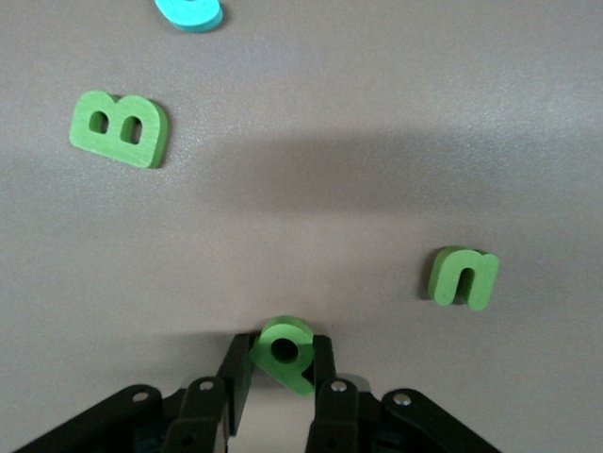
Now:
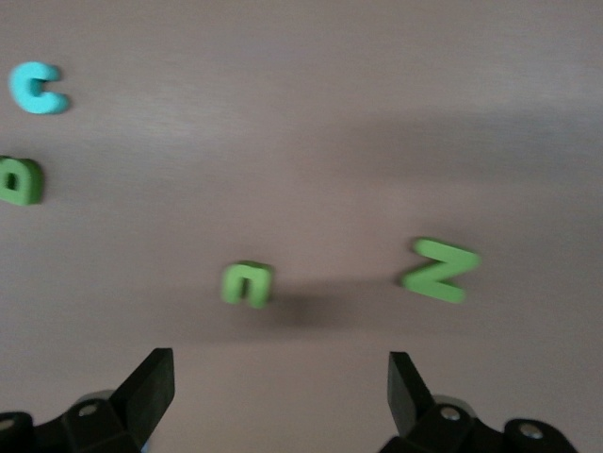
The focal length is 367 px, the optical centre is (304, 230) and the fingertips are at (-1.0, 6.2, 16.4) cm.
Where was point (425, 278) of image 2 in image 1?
out of view
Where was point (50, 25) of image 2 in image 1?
out of view
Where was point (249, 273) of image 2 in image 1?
[475, 261]
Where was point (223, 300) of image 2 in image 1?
[436, 301]
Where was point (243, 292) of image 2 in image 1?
[457, 290]
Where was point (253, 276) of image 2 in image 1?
[481, 264]
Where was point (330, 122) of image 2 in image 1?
out of view
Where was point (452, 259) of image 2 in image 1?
out of view
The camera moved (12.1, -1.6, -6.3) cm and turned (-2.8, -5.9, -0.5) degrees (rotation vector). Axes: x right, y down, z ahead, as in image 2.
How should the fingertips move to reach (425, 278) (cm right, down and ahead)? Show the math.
In image 1: out of view, so can't triangulate
Depth ≈ 19.2 cm
Right of the camera = (x − centre x) × depth ÷ focal length = (425 − 304) × 19.2 ÷ 367 = 6.3 cm
Down from the camera = (y − centre y) × depth ÷ focal length = (278 − 230) × 19.2 ÷ 367 = 2.5 cm
Offset = (right, down, depth) − fingertips = (6.3, 2.5, 19.2) − (-1.0, 6.2, 16.4) = (7.3, -3.7, 2.8) cm
Between the fingers? no
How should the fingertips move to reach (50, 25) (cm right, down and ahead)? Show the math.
In image 1: out of view, so can't triangulate
Depth ≈ 18.3 cm
Right of the camera ≈ -12.8 cm
Down from the camera ≈ -10.4 cm
Offset = (right, down, depth) − fingertips = (-12.8, -10.4, 18.3) − (-1.0, 6.2, 16.4) = (-11.8, -16.6, 1.9) cm
Between the fingers? no
